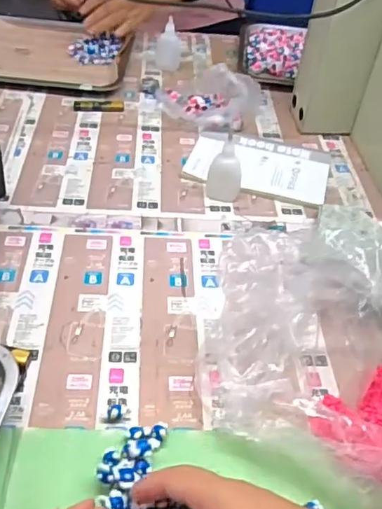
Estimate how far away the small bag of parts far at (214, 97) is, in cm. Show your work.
Endpoints: (155, 96), (260, 96)
True size ≈ 17.2 cm
Size in the image = 260 - 155 = 105 px
Focal length ≈ 530 px
Depth = focal length · true size / size in the image = 530 · 17.2 / 105 = 86.8 cm
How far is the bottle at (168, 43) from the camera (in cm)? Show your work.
Endpoints: (170, 15), (166, 71)
True size ≈ 9.9 cm
Size in the image = √((170 - 166)² + (71 - 15)²) = 56 px
Depth = focal length · true size / size in the image = 530 · 9.9 / 56 = 93.7 cm
